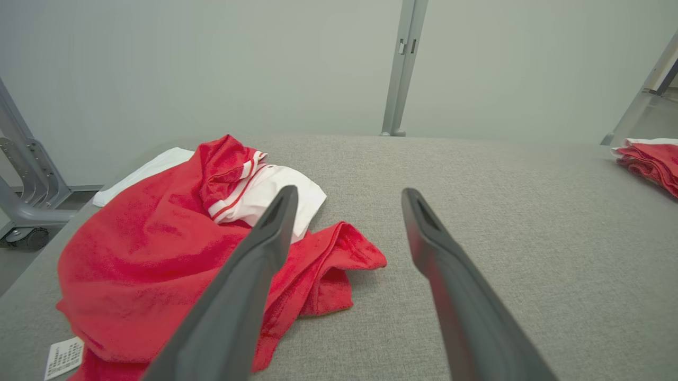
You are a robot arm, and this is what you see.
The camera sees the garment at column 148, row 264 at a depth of 7.9 in.
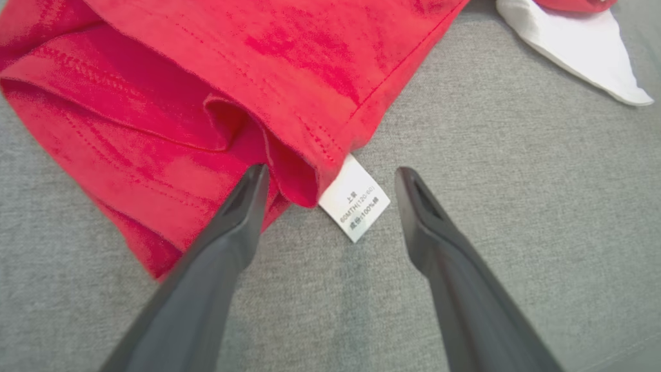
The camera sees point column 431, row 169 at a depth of 6.0 in.
